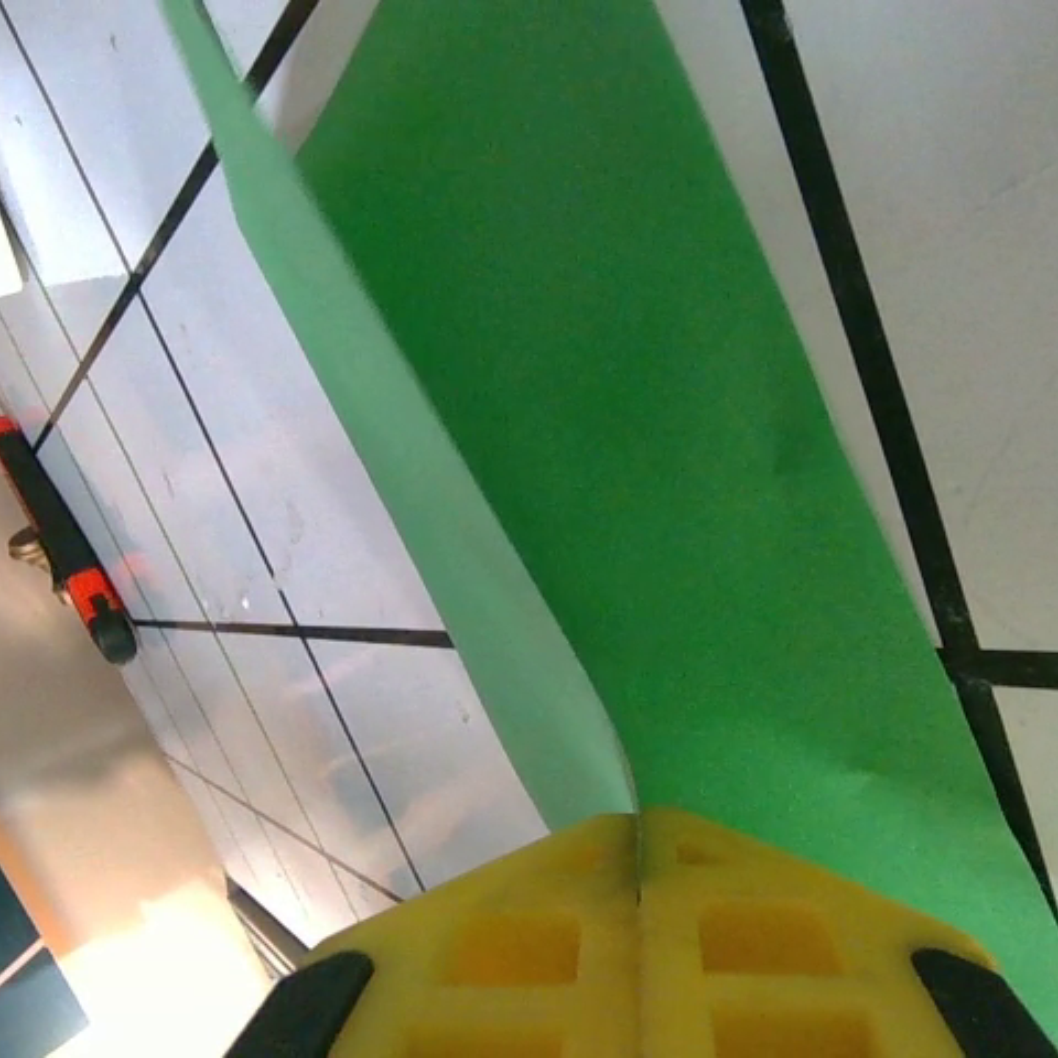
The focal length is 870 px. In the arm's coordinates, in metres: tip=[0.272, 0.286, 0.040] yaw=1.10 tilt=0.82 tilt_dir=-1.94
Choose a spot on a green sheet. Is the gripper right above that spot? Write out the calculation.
Green sheet: pixel (580, 408)
Going straight down, the gripper lands at: (778, 744)
Error right in the image: about -0.032 m
Error up in the image: about 0.035 m
Image right, in the arm's axes = (cos(yaw), sin(yaw)) = (cos(1.10), sin(1.10)) = (0.454, 0.891)
Image up, in the arm's axes = (-sin(yaw), cos(yaw)) = (-0.891, 0.454)
Move = error right * image right + error up * image up = -0.032 * (0.454, 0.891) + 0.035 * (-0.891, 0.454) = (-0.046, -0.013) m
Target = tip + move = (0.272, 0.286) + (-0.046, -0.013) = (0.226, 0.273) m
Distance to move = sqrt((-0.046)^2 + (-0.013)^2) = 0.048 m
Lined up (within 0.02 m)? 0.048 >= 0.02, so no
